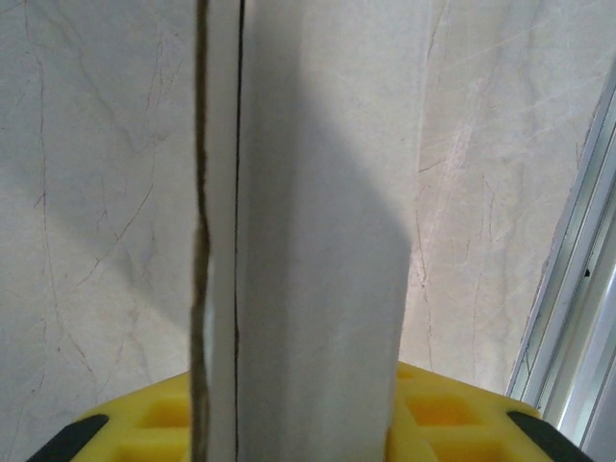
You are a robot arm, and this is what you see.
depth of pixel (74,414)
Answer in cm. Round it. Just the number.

19

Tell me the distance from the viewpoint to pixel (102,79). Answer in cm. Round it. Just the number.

17

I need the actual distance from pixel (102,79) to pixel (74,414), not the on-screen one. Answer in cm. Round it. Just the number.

17

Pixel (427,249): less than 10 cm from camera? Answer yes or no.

No

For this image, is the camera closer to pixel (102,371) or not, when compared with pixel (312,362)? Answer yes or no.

No

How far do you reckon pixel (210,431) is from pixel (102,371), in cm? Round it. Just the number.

16

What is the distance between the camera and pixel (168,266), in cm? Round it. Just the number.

19

